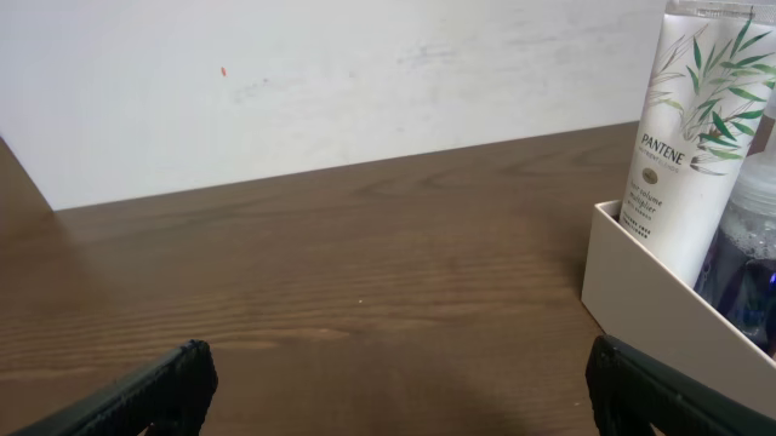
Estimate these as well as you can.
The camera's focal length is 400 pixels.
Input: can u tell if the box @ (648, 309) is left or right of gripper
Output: right
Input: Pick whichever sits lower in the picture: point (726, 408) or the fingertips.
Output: point (726, 408)
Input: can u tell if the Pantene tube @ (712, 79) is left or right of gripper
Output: right
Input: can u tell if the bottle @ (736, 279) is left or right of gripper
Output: right
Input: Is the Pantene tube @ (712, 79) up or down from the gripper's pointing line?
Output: up
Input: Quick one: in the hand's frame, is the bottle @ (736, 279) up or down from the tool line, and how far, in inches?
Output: 2.2 down
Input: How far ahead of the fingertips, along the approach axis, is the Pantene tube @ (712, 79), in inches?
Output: 4.9
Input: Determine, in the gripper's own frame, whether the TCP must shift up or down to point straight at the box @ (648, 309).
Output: down
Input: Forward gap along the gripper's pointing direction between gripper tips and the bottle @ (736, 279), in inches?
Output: 4.5
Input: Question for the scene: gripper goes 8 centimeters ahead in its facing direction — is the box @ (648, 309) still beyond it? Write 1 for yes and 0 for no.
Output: 1
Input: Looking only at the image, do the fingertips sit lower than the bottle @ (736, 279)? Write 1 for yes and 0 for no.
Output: 1
